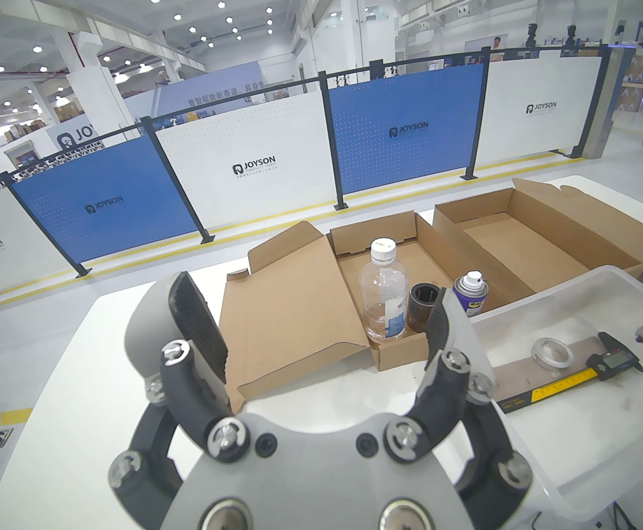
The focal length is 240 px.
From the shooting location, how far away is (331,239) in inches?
22.12

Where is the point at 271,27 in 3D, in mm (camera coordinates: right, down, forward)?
(-581, -3180, 2882)

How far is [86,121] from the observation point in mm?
2492

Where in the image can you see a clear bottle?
(384, 295)

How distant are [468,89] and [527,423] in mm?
2792

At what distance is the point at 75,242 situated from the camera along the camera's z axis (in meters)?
2.347

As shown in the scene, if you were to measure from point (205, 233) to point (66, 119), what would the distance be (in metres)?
2.395

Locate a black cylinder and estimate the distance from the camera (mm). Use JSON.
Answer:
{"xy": [421, 305], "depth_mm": 358}

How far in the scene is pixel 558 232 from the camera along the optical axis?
1.566 feet

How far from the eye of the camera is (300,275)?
0.492 m

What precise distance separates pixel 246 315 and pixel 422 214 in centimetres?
53.5

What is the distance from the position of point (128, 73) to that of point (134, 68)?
111 millimetres

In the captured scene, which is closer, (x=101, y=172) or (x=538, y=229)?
(x=538, y=229)

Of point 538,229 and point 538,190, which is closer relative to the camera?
point 538,229

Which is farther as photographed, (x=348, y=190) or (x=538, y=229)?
(x=348, y=190)

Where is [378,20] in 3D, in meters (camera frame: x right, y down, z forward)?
(0.684, -2.857, 2.493)

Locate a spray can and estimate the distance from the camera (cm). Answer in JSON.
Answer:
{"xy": [468, 295], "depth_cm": 32.3}

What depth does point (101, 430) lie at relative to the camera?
36.1 cm

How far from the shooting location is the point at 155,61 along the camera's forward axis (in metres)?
2.907

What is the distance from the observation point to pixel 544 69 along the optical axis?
1.965m
